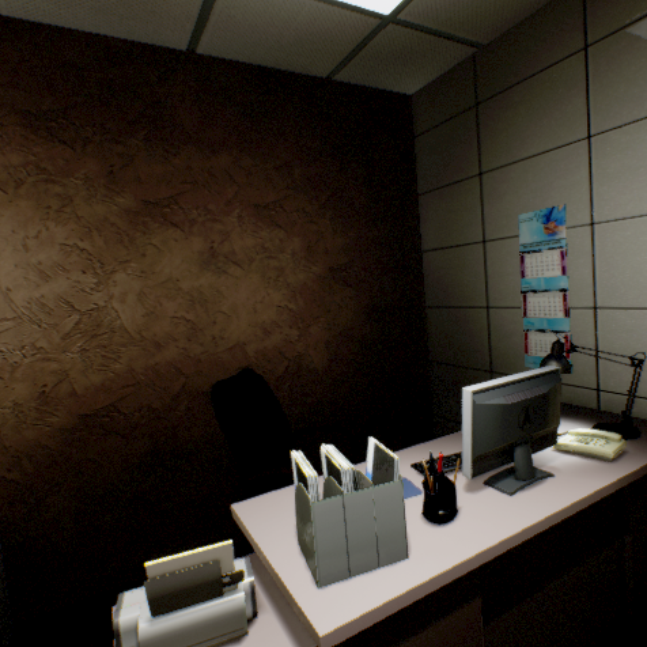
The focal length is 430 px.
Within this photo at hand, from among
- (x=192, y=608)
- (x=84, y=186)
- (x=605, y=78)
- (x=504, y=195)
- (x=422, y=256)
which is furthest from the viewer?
(x=422, y=256)

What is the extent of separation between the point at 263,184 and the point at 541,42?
6.49 feet

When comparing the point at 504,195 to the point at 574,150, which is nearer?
the point at 574,150

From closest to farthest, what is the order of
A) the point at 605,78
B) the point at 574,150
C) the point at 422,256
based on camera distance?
the point at 605,78 < the point at 574,150 < the point at 422,256

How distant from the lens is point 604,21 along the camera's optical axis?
2207mm

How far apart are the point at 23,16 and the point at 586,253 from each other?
339 centimetres

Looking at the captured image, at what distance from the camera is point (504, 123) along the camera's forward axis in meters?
2.84

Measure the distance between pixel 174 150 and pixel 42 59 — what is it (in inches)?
30.6

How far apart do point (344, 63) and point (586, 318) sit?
241 centimetres

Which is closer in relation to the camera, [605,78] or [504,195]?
[605,78]

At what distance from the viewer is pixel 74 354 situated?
265 centimetres

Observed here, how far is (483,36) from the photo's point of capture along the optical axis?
2.80 metres

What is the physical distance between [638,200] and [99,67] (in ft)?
10.2

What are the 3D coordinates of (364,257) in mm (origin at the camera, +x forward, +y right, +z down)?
(3498, 345, -536)

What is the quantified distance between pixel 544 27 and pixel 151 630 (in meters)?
3.42

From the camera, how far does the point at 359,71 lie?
3.20 m

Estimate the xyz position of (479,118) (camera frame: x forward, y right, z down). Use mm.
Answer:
(3032, 1124, -1472)

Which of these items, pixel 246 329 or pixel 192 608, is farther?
pixel 246 329

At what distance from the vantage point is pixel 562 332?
2611 millimetres

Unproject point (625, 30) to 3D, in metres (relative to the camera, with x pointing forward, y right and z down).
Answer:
(2.12, 1.57, -1.52)

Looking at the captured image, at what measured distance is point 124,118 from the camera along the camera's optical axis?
272cm

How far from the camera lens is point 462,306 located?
339 cm

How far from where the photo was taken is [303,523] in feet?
4.33
